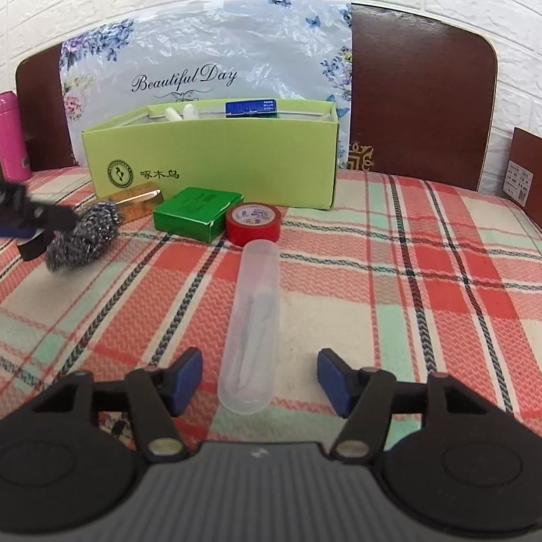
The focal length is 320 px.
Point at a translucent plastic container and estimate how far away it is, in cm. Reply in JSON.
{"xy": [249, 359], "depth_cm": 14.4}
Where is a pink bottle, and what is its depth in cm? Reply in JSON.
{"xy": [11, 146], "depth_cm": 43.7}
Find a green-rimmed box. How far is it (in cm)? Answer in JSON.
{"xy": [280, 161], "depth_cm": 27.7}
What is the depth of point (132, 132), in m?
0.282
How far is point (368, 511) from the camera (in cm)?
3.9
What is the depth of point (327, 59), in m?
0.334
